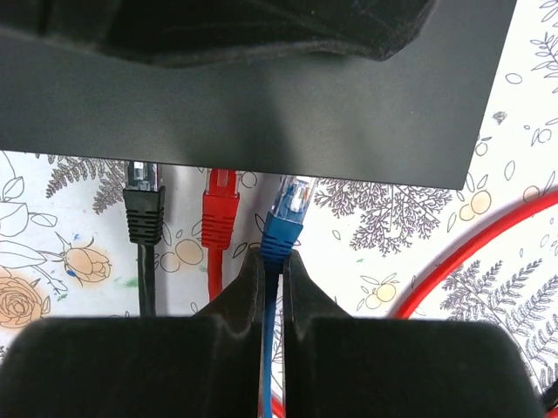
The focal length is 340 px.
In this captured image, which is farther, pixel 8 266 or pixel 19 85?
pixel 8 266

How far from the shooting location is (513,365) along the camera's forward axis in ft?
0.102

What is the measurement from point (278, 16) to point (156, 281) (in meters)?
0.126

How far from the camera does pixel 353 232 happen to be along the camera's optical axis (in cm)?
15.3

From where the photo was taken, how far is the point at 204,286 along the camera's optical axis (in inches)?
6.12

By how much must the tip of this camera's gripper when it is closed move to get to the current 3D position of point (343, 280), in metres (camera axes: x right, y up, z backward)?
(0.031, -0.013, -0.012)

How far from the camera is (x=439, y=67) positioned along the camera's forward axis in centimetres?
10.7

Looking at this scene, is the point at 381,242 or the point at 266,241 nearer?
the point at 266,241

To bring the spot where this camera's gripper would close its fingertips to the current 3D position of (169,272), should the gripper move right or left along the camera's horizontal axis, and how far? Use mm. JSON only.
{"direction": "left", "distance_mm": 47}

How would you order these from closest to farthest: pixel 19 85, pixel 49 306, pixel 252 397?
1. pixel 252 397
2. pixel 19 85
3. pixel 49 306

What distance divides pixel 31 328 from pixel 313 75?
96 millimetres

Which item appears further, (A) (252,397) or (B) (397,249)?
(B) (397,249)

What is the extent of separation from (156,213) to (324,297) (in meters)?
0.074

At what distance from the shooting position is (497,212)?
157mm

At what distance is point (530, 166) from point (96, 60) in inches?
6.88

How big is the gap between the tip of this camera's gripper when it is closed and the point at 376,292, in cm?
5.4

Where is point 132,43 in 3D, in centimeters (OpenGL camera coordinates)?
(-1.8, 2.1, -4.1)

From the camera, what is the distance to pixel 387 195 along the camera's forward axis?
149 millimetres

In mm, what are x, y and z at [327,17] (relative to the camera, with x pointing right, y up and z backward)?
(9, 38, -66)

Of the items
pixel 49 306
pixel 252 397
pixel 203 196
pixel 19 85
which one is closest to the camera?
pixel 252 397

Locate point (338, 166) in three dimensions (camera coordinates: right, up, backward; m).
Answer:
(0.020, 0.015, -0.115)

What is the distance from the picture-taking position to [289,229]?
128 mm

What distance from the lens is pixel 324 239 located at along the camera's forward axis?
6.04 inches

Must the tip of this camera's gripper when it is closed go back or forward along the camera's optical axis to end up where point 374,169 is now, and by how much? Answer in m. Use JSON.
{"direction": "back", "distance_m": 0.032}

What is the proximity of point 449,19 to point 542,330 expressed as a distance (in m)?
0.172

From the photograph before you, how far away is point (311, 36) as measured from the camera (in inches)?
2.68

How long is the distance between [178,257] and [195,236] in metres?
0.013
